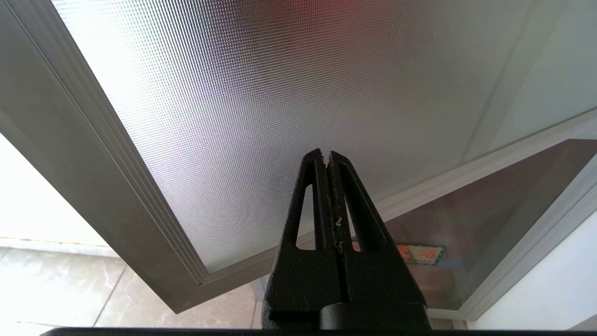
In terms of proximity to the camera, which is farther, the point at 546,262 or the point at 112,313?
the point at 112,313

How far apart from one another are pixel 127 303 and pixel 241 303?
1.503 feet

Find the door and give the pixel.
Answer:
(261, 116)

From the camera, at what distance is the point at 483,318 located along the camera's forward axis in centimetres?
87.7

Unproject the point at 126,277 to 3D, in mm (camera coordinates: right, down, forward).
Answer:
(-736, 456, 1268)

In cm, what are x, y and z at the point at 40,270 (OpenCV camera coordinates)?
(-112.6, 43.9, 130.4)

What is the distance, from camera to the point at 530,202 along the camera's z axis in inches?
20.89

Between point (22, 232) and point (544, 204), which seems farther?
point (22, 232)

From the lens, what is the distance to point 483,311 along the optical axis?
872 mm

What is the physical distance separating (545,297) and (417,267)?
24.7 cm

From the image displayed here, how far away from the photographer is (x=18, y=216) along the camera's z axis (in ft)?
3.927

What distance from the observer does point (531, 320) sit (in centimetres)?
66.5

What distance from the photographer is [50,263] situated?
132.2 cm

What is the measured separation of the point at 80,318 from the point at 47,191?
515 mm

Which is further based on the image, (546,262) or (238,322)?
(238,322)

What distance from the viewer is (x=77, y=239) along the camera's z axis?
128.5 centimetres

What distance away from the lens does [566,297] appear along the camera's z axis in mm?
567

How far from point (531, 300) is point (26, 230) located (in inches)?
69.85
